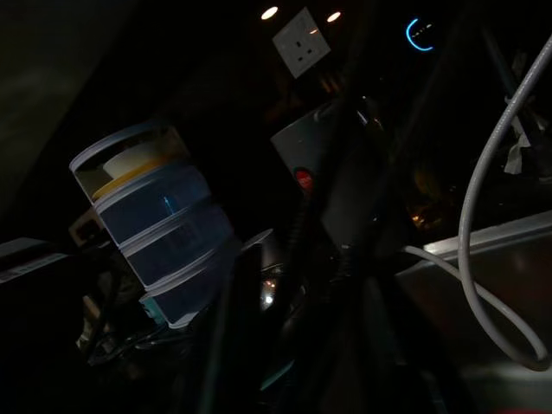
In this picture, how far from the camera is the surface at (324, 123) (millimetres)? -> That's 455 millimeters.
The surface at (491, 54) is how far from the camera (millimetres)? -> It's 402 millimeters away.
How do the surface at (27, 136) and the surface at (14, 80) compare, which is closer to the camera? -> The surface at (14, 80) is the nearer one.
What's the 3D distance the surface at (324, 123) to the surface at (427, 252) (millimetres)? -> approx 226 millimeters
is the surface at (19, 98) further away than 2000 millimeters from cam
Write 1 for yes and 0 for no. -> 0
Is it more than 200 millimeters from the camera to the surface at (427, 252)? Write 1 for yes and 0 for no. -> 1
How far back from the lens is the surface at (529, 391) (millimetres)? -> I'd estimate 421 millimeters.
